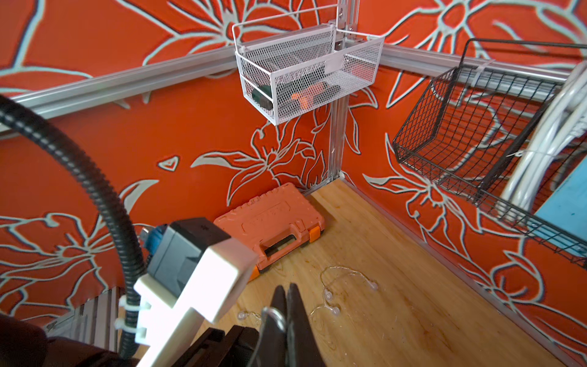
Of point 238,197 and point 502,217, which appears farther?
point 238,197

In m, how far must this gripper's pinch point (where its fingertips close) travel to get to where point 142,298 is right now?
0.076

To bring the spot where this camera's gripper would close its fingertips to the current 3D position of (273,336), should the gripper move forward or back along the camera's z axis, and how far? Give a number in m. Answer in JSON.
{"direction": "back", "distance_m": 0.030}

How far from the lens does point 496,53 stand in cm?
31.2

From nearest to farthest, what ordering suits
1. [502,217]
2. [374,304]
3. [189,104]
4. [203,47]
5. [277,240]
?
[502,217] → [203,47] → [189,104] → [374,304] → [277,240]

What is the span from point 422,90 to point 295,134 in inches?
12.48

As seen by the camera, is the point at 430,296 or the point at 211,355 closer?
the point at 211,355

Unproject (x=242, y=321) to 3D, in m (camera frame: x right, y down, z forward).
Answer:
(-0.097, 0.292, 0.450)

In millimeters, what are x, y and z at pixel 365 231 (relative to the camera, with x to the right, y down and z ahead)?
(222, 138, 582)

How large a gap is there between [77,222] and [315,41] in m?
0.613

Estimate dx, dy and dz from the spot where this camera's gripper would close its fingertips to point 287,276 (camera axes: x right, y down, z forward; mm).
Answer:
(0, 176, 416)

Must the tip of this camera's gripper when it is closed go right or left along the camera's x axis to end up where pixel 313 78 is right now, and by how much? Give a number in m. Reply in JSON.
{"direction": "right", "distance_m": 0.043}

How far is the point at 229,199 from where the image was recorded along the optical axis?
1.949ft

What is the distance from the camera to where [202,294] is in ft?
0.321

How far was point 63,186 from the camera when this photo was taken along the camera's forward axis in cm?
37.2

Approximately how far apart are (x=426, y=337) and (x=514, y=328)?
170 millimetres

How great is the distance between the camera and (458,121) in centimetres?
39.0

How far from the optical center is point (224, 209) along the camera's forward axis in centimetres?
60.4

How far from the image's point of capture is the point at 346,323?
0.432 m

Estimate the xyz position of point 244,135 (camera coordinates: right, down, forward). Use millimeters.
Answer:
(-108, -103, 517)

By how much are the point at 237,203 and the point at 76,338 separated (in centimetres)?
44.6

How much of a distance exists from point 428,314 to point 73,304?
82.0 cm

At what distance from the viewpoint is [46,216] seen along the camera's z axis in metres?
0.381

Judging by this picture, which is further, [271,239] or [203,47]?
[271,239]

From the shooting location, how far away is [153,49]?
34.2cm

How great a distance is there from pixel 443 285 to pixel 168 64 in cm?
69.7

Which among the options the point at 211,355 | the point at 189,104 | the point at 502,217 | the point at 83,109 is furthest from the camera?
the point at 189,104
